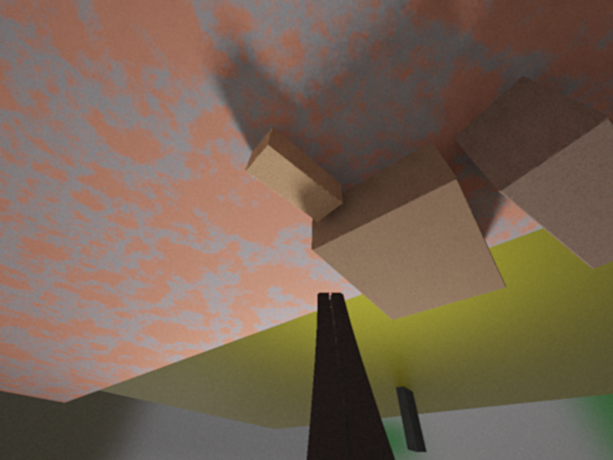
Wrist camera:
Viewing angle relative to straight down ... 44 deg
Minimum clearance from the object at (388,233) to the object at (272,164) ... 0.5 cm
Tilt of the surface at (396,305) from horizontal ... 0 deg
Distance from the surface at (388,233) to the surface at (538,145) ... 10.8 cm
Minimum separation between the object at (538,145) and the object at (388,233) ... 1.5 cm
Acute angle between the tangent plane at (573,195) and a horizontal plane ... 0 deg
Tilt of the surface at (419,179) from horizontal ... 90 deg
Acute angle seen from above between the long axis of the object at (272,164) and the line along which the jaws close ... 42 deg
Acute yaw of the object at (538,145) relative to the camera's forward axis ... 59 deg
